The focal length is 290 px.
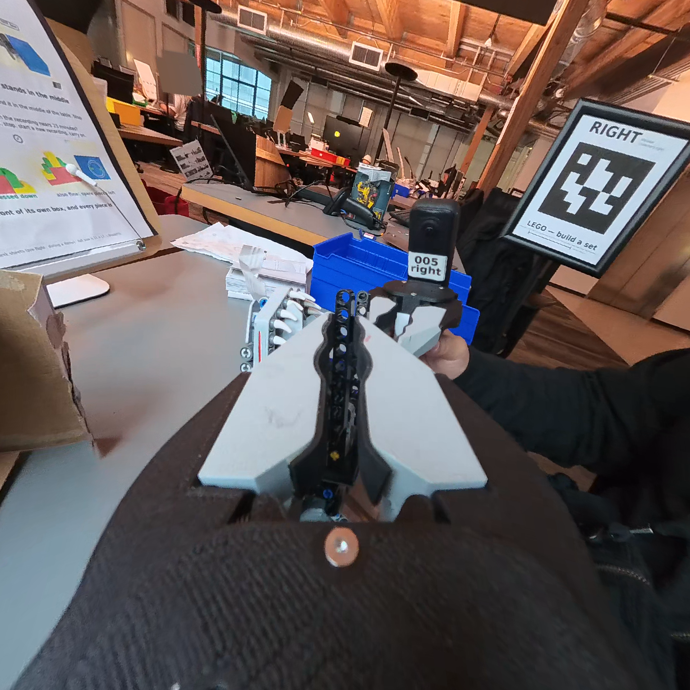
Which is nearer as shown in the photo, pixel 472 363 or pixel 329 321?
pixel 329 321

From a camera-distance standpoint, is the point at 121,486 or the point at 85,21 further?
the point at 85,21

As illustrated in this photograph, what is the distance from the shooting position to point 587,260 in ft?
2.25

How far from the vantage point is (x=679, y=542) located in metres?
0.24

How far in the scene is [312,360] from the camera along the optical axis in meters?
0.10

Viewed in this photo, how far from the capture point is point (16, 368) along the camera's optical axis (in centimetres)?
17.1

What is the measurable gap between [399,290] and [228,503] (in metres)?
0.26

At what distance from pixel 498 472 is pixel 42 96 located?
0.49 m

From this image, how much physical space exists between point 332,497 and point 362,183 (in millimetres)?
960

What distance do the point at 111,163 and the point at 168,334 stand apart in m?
0.22

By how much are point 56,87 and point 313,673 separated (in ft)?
1.67

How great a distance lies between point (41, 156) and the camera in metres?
0.28

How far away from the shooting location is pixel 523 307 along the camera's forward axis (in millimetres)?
1114

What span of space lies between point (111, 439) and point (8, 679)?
129 millimetres

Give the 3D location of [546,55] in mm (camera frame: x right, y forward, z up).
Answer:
(1897, 2727, 2730)

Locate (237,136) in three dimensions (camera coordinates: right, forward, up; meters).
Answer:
(-0.319, 0.862, 0.622)

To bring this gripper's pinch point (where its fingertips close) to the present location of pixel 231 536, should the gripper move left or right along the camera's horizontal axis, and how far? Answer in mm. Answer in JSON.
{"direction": "left", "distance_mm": 20}

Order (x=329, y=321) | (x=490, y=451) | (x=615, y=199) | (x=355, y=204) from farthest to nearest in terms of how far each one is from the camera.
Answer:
(x=355, y=204) > (x=615, y=199) > (x=329, y=321) > (x=490, y=451)

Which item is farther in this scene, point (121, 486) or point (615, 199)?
point (615, 199)

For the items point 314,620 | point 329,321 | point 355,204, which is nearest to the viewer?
point 314,620

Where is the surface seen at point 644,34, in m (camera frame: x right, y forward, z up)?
(3.493, 3.372, 3.615)

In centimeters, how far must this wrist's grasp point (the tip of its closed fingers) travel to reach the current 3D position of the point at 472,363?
26.5

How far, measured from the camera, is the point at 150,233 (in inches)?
15.18

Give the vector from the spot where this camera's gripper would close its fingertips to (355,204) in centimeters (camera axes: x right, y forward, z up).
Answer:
(3.2, 74.5, 42.0)

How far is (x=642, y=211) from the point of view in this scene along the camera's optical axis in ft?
2.06

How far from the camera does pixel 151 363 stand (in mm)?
305

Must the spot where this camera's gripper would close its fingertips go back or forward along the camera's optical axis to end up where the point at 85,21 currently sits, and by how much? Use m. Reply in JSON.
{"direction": "forward", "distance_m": 1.118}
